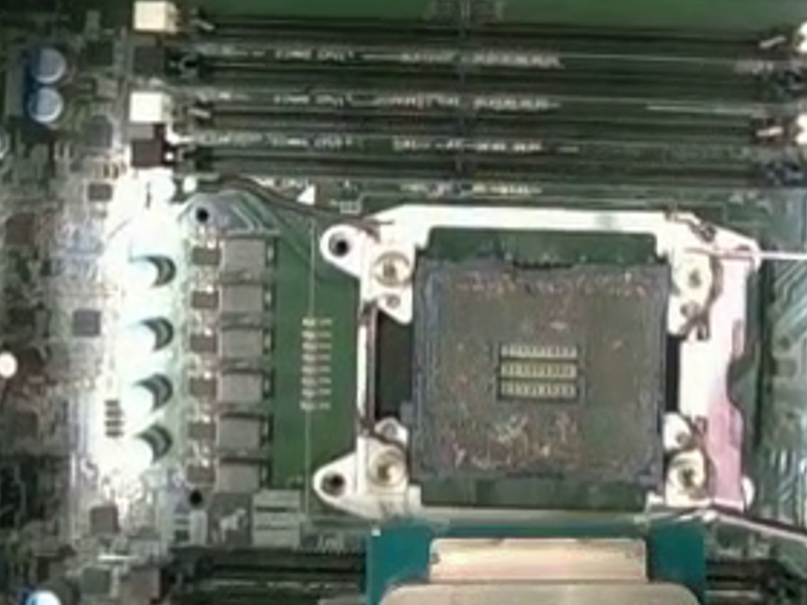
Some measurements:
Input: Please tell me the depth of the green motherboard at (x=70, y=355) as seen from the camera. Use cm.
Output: 26.9
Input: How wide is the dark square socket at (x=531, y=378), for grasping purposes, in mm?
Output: 58
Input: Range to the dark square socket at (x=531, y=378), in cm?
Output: 26.8
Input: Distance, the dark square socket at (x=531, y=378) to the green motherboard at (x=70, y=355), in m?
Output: 0.109
